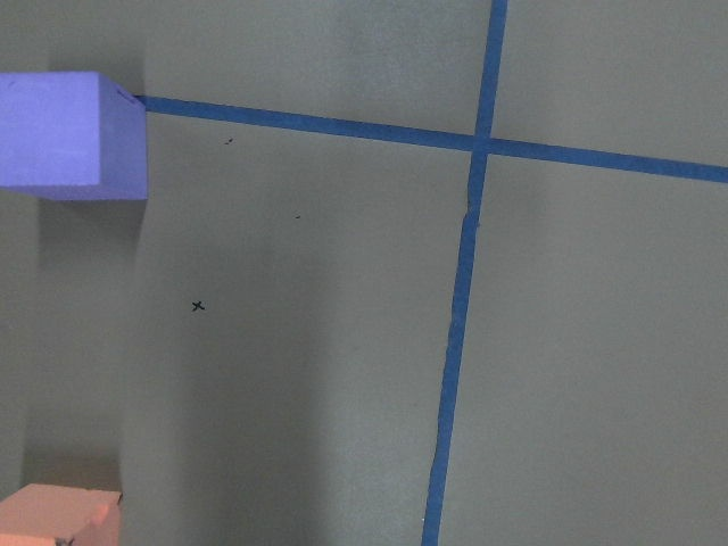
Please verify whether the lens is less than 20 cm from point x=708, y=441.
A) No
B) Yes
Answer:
A) No
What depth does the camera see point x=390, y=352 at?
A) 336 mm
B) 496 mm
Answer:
A) 336 mm
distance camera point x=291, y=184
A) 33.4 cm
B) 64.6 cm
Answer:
A) 33.4 cm
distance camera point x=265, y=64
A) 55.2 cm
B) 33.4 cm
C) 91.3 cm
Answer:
B) 33.4 cm
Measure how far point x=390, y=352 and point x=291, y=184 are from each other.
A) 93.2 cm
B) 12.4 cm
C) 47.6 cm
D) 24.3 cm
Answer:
B) 12.4 cm
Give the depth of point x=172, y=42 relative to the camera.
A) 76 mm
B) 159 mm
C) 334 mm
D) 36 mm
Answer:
C) 334 mm
